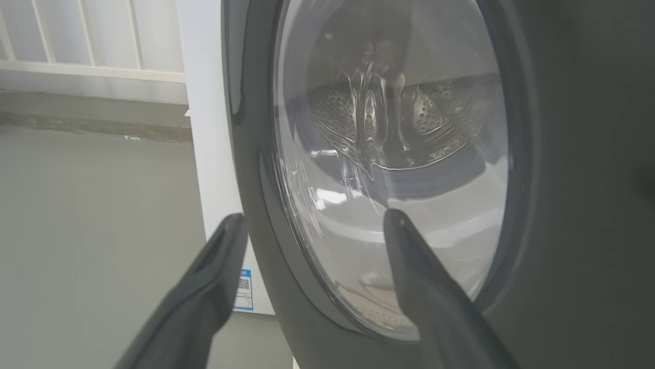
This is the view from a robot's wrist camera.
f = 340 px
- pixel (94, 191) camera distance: 954mm.
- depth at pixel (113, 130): 1223mm.
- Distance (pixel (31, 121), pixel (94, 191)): 533mm.
